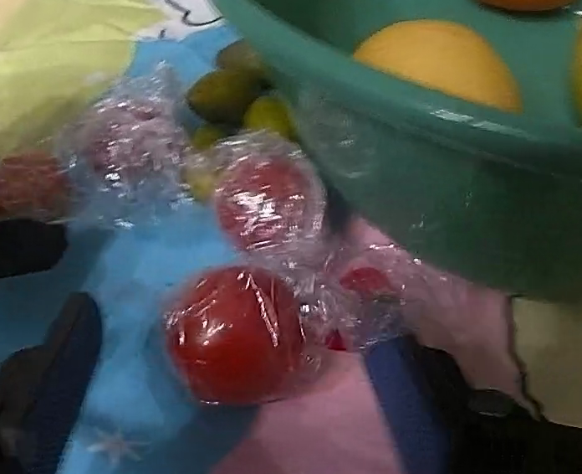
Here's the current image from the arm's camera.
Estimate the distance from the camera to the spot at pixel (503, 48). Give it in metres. Maybe 0.176 m.
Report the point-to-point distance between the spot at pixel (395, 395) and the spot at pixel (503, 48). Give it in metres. Looks like 0.143 m.
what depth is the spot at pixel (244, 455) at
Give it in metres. I'd say 0.115 m.
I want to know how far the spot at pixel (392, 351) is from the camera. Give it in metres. Looks like 0.098 m.
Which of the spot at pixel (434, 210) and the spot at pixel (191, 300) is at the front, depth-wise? That would be the spot at pixel (434, 210).
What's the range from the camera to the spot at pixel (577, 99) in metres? Estimated at 0.129 m.
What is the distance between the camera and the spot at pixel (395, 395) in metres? It's 0.095 m away.
